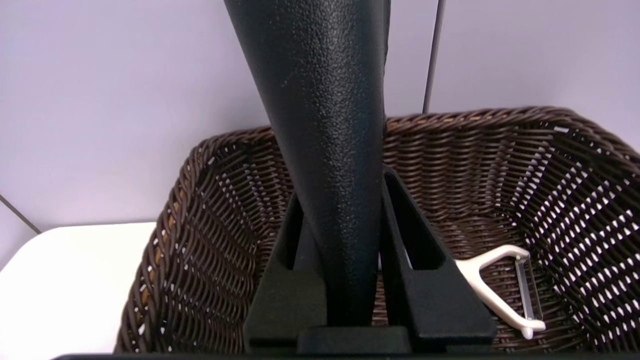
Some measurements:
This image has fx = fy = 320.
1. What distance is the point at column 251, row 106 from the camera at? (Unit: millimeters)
248 millimeters, roughly.
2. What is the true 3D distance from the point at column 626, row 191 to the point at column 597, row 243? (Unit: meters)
My estimate is 0.038 meters.
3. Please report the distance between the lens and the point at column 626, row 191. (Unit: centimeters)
Roughly 19.8 centimeters from the viewpoint.
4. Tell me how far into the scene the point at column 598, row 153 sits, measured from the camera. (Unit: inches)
Depth: 8.5 inches.
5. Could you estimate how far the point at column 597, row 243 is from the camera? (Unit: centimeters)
Maybe 21.2 centimeters.
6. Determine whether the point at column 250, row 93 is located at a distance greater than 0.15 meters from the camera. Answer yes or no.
yes
